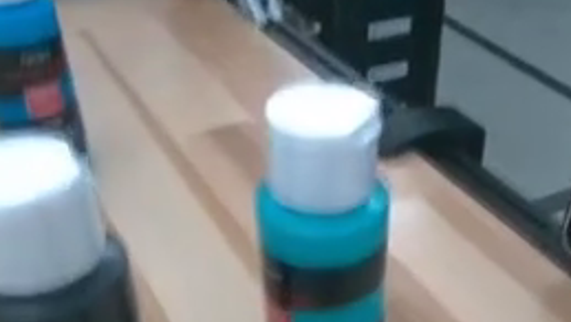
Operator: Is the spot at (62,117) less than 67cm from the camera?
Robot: yes
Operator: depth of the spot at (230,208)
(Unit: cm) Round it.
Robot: I'd estimate 31cm.
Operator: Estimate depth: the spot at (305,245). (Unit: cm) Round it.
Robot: Looks like 17cm.
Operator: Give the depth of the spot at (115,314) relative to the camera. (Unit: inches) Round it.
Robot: The camera is 6in from the spot at (115,314).
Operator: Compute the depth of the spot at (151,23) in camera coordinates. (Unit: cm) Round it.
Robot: That's 50cm.
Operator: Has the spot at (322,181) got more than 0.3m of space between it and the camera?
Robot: no
